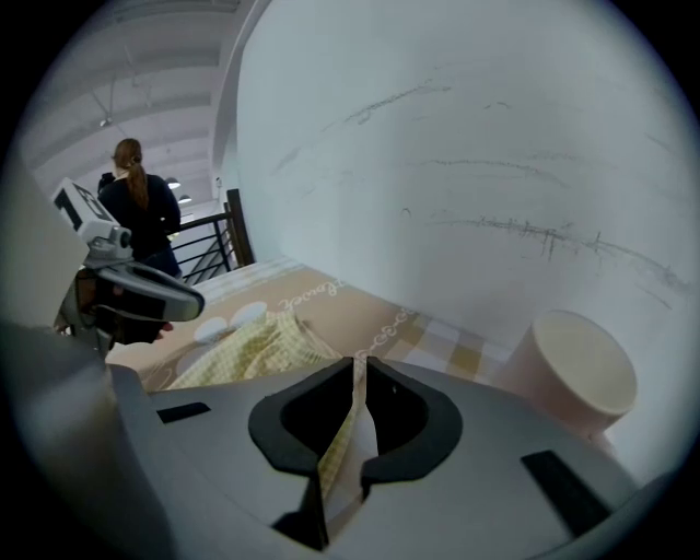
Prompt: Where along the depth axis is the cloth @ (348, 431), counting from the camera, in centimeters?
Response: 10.1cm

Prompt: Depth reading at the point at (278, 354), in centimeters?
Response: 17.1cm

